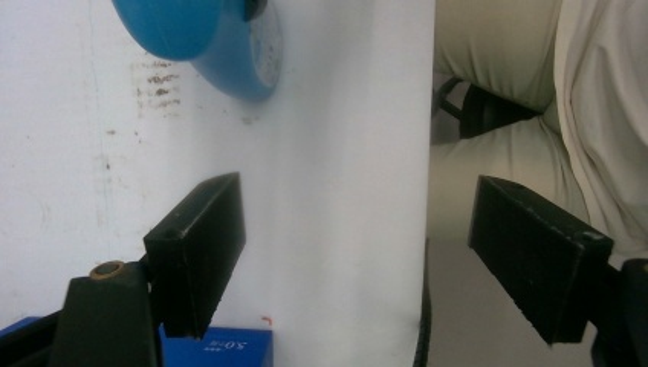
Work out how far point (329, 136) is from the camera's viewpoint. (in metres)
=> approx. 0.295 m
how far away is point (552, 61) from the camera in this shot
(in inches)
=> approx. 16.0 in
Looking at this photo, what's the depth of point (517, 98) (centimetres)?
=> approx. 46.5 cm
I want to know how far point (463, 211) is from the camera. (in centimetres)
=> approx. 42.3 cm
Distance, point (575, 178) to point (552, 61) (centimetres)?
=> approx. 14.6 cm
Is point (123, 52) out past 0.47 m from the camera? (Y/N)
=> N
